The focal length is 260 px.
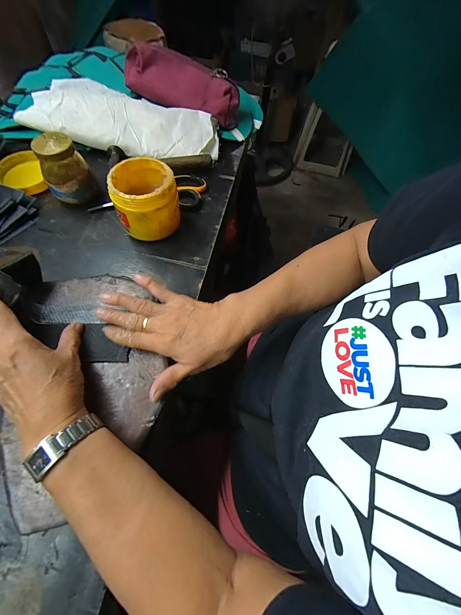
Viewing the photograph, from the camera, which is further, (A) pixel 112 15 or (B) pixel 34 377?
(A) pixel 112 15

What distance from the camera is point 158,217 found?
14.77 inches

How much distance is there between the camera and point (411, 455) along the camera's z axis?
0.144 meters

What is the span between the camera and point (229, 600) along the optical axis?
192 millimetres

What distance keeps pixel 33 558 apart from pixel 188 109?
2.260 feet

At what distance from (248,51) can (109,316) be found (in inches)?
88.33

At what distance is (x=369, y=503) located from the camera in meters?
0.151

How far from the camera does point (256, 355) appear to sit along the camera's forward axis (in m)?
0.412

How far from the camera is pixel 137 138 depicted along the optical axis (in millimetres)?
492

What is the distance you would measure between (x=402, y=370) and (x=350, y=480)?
0.262 ft

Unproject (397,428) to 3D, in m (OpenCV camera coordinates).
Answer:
(0.105, 0.076, 0.161)

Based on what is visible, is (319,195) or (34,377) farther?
(319,195)

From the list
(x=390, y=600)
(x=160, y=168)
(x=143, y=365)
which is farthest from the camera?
(x=160, y=168)

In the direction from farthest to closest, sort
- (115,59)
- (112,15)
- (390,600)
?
(112,15)
(115,59)
(390,600)

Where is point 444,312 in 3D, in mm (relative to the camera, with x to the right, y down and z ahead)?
(135, 3, 163)

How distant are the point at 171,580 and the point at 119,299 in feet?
0.819

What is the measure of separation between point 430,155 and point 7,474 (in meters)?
2.068

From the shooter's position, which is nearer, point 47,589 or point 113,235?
point 47,589

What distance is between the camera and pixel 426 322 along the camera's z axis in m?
0.171

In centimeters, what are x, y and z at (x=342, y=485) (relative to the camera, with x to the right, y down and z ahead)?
(7.3, 11.6, 16.8)

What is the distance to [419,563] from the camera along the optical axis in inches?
4.88

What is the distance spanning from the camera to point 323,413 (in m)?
0.224

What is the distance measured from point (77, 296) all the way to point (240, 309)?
22.0cm
